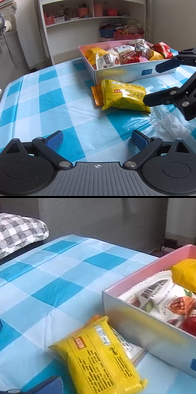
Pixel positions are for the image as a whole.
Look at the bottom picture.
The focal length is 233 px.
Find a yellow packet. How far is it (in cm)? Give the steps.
Pixel: (98, 364)
Edge pixels: (72, 382), (124, 350)
Size in pixels = √((124 − 72)² + (382 − 350)²) = 61 px
True size ≈ 5.2 cm
Depth = focal length × true size ÷ size in pixels = 233 × 5.2 ÷ 61 = 19.9 cm
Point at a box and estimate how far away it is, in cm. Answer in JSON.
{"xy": [151, 336], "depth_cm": 21.4}
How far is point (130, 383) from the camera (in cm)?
18.2
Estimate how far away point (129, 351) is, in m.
0.22
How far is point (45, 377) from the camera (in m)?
0.20
